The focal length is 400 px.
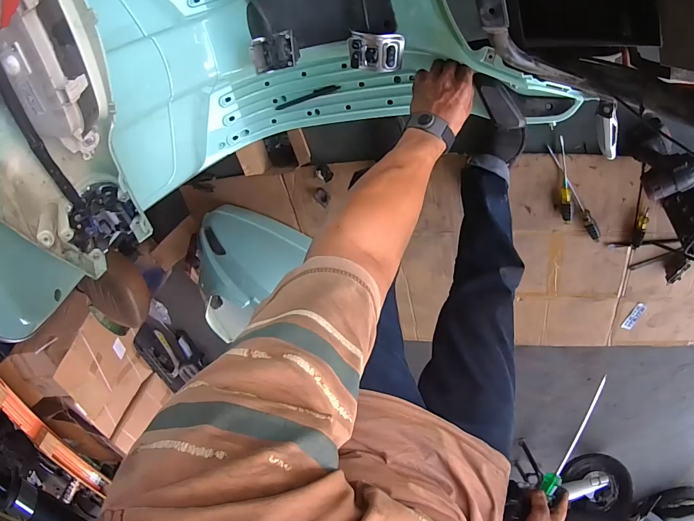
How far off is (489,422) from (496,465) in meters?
0.067

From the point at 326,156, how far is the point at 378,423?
0.881 m

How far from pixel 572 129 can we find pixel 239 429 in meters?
1.013

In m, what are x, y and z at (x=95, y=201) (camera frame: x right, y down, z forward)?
(-0.244, -0.056, 0.325)

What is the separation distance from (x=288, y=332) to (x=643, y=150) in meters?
0.966

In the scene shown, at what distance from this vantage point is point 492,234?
0.780 meters

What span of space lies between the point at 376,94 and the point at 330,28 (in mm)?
154

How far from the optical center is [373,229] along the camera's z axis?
0.343m

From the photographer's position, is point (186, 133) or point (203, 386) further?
point (186, 133)

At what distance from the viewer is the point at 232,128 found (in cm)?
70.6

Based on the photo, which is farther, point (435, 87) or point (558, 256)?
point (558, 256)

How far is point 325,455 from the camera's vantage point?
0.184m

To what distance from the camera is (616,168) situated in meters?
0.874

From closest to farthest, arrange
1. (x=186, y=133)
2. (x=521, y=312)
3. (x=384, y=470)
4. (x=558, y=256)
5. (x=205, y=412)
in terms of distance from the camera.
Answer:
(x=205, y=412)
(x=384, y=470)
(x=186, y=133)
(x=558, y=256)
(x=521, y=312)

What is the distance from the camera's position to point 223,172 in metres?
1.296

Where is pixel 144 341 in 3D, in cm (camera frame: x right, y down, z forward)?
(-123.1, 47.0, 215.2)

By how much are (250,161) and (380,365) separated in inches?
33.47

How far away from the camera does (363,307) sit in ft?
0.896

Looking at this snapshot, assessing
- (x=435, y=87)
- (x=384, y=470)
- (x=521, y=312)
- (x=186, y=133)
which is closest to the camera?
(x=384, y=470)

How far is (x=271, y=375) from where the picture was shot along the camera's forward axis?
20.4 cm

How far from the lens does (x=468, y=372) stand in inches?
22.36

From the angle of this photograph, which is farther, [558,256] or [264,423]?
[558,256]

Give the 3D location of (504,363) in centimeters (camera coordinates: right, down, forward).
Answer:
(24.8, 16.5, 58.8)
